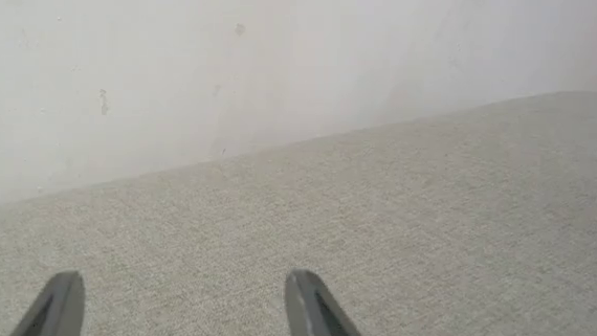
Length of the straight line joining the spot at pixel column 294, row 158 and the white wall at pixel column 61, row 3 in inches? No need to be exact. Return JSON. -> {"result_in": 7}
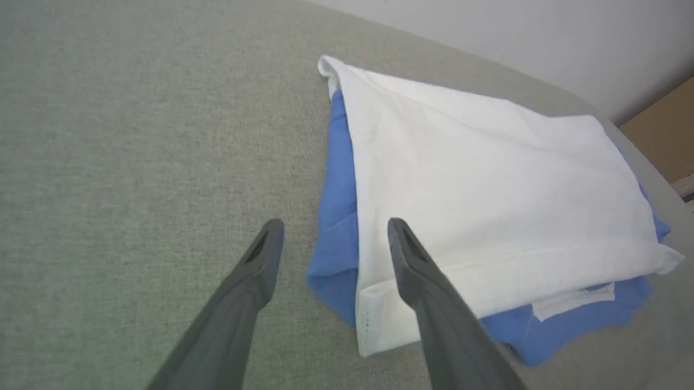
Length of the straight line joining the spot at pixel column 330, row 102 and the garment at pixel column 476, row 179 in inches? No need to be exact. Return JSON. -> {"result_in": 5}
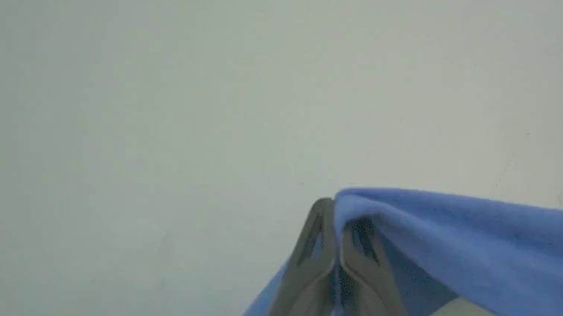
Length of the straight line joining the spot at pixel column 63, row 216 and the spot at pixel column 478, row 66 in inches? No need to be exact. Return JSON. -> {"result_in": 9}
